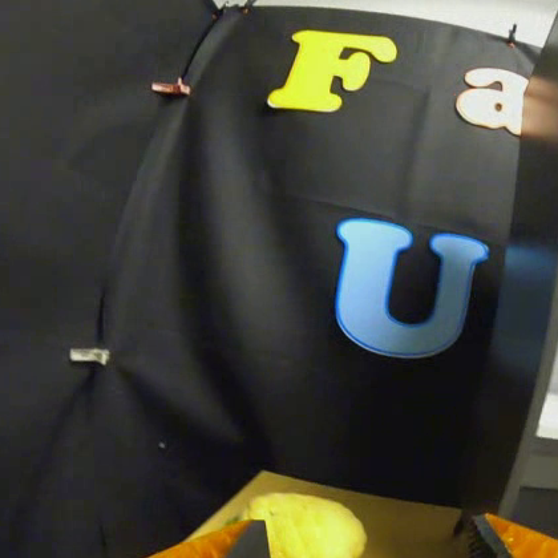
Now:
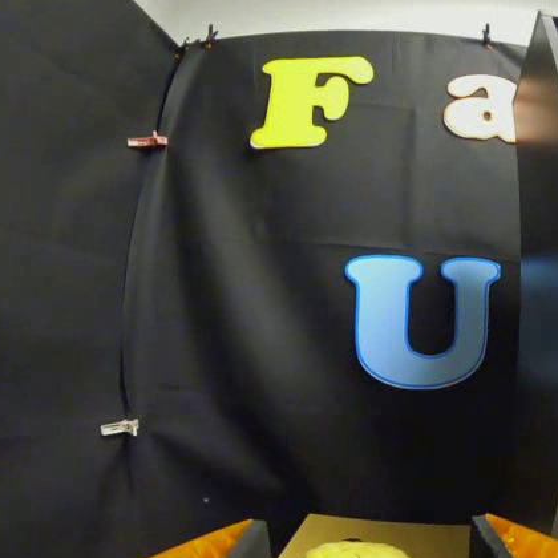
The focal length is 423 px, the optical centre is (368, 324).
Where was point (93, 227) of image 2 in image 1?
[104, 159]
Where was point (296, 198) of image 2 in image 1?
[302, 157]
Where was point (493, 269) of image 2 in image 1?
[480, 249]
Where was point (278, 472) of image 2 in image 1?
[239, 423]
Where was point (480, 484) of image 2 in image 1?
[436, 459]
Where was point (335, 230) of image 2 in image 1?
[334, 191]
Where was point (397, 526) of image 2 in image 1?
[350, 493]
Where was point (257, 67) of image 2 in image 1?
[287, 35]
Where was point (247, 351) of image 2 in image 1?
[229, 298]
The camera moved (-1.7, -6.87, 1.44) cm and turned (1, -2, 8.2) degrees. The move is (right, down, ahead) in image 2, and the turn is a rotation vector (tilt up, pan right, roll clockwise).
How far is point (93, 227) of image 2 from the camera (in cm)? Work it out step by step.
Same point in image 1: (104, 159)
Lens distortion: too large to triangulate
Estimated depth ≈ 65.5 cm
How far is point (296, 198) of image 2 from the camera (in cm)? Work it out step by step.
Same point in image 1: (302, 157)
Lens distortion: too large to triangulate
Estimated depth ≈ 83.1 cm
